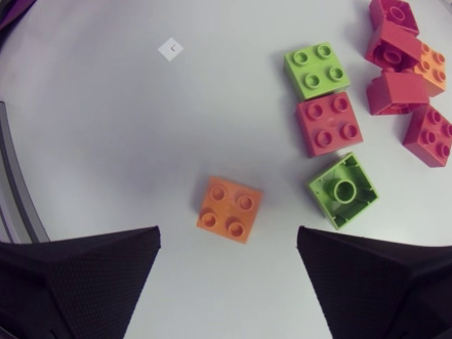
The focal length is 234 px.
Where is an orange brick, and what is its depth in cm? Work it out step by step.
Position in the image: (228, 209)
Endpoints: (203, 200), (255, 218)
Span in pixels = sqrt((255 - 203)^2 + (218 - 200)^2) = 55 px
Physical span ≈ 3.1 cm
Distance = focal length * physical span / span in pixels = 234 * 3.1 / 55 = 13.2 cm
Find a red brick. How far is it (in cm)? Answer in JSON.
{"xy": [329, 122], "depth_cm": 12.1}
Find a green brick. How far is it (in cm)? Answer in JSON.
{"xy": [343, 189], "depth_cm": 12.2}
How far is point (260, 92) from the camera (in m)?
0.147
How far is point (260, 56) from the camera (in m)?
0.147
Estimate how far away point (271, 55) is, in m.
0.145
